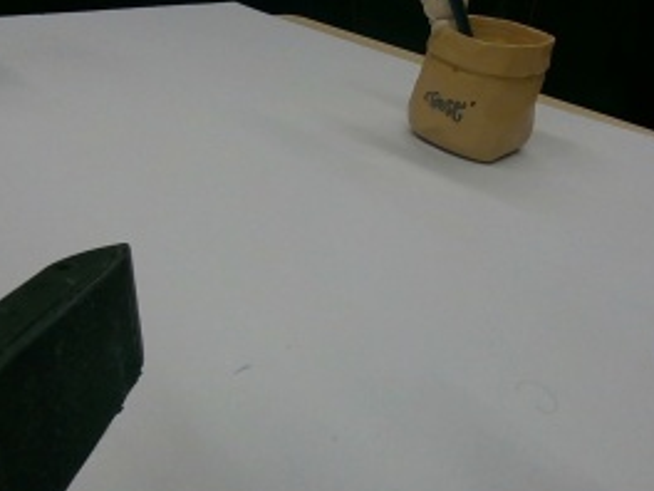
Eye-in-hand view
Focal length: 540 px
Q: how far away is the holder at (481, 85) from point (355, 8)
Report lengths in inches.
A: 61.7 inches.
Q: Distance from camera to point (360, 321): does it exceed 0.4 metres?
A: No.
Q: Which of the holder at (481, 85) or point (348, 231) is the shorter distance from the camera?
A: Point (348, 231).
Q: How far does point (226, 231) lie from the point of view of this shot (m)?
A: 0.262 metres.
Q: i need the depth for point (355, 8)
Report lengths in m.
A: 1.732 metres.
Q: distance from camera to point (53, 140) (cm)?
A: 33.1 centimetres.
